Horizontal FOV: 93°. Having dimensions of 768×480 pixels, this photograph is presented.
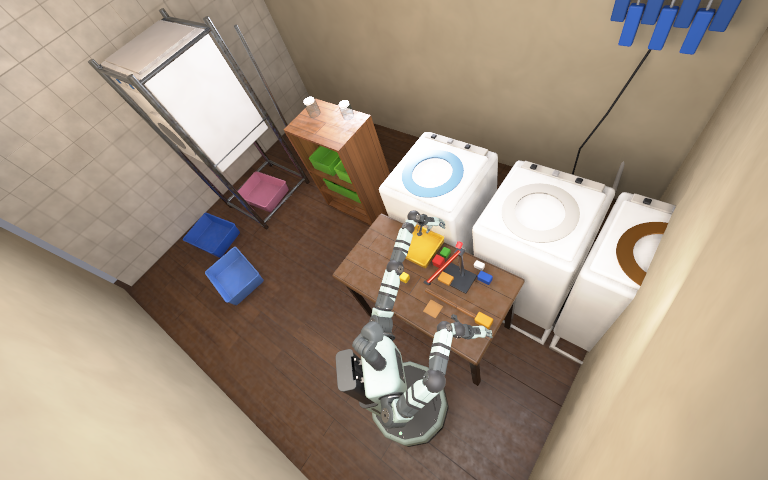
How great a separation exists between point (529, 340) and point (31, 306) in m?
3.17

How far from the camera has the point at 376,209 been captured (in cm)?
352.7

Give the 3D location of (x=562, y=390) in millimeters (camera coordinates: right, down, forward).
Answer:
(1226, 1034, 2500)

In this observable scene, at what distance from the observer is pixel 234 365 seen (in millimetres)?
3185

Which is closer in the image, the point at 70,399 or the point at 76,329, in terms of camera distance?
the point at 70,399

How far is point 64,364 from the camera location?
5.687ft

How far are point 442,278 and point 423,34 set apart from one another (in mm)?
2089

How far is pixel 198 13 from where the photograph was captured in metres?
3.44

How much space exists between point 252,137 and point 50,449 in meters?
2.72

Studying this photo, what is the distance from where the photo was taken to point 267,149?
184.14 inches

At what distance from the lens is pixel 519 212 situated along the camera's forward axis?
2045mm

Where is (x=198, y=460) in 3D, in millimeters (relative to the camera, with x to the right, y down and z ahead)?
(-908, 1079, 1781)

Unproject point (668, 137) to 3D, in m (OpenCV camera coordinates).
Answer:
(1.942, -0.700, 2.484)

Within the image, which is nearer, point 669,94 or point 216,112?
point 669,94

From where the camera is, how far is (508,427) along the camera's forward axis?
96.89 inches

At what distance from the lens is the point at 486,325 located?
79.06 inches

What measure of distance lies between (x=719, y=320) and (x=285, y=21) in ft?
14.66

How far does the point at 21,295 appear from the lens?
2089mm

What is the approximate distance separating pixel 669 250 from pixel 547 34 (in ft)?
5.69

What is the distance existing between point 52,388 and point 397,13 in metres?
3.26

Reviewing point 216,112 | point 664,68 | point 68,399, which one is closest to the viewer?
point 68,399

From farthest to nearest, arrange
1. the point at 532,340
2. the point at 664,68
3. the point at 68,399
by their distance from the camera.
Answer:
the point at 532,340, the point at 664,68, the point at 68,399

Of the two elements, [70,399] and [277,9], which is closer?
[70,399]
